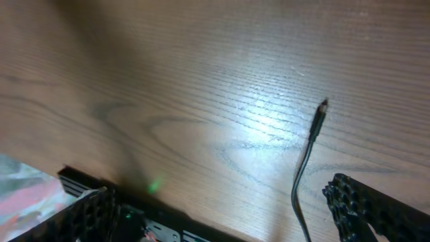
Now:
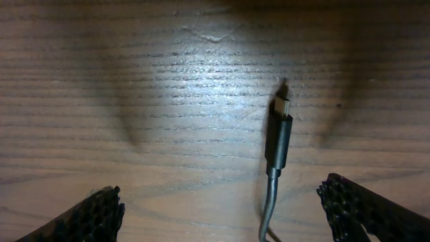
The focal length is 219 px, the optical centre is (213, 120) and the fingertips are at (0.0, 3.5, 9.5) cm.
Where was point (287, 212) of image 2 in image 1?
[313, 185]
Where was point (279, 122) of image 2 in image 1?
[319, 115]
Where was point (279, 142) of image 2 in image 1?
[317, 124]
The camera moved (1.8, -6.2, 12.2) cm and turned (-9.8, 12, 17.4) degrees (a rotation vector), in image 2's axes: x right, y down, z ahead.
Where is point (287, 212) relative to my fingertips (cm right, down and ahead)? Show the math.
Match in image 1: (313, 185)
Lens distortion: small
Without the rotation = (313, 185) rotated by (9.8, -12, -17.4) degrees = (268, 120)
Shift in y = 120 − 212 = -92 px
Pixels from centre = 120 − 120 = 0 px
Depth = (focal length × move down − pixels from centre × move ahead) ÷ shift = (219 × (-6.2) − 0 × 12.2) ÷ (-92) = (-1357.8 − 0) ÷ (-92) = -1357.8 ÷ (-92) = 14.8 cm
Right of the camera = (x − centre x) × depth ÷ focal length = (287 − 213) × 14.8 ÷ 219 = 5.0 cm
Down from the camera = (y − centre y) × depth ÷ focal length = (212 − 120) × 14.8 ÷ 219 = 6.2 cm
Offset = (right, down, depth) − fingertips = (5.0, 6.2, 14.8) − (0.0, 3.5, 9.5) = (5.0, 2.7, 5.3) cm
Between the fingers? no
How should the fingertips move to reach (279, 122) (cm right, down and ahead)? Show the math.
Match in image 1: (319, 115)
Lens distortion: small
Without the rotation = (319, 115) rotated by (9.8, -12, -17.4) degrees = (258, 55)
Shift in y = 55 − 122 = -67 px
Pixels from centre = 55 − 120 = -65 px
Depth = (focal length × move down − pixels from centre × move ahead) ÷ shift = (219 × (-6.2) − (-65) × 12.2) ÷ (-67) = (-1357.8 − (-793)) ÷ (-67) = -564.8 ÷ (-67) = 8.4 cm
Right of the camera = (x − centre x) × depth ÷ focal length = (279 − 213) × 8.4 ÷ 219 = 2.5 cm
Down from the camera = (y − centre y) × depth ÷ focal length = (122 − 120) × 8.4 ÷ 219 = 0.1 cm
Offset = (right, down, depth) − fingertips = (2.5, 0.1, 8.4) − (0.0, 3.5, 9.5) = (2.5, -3.4, -1.1) cm
Between the fingers? no
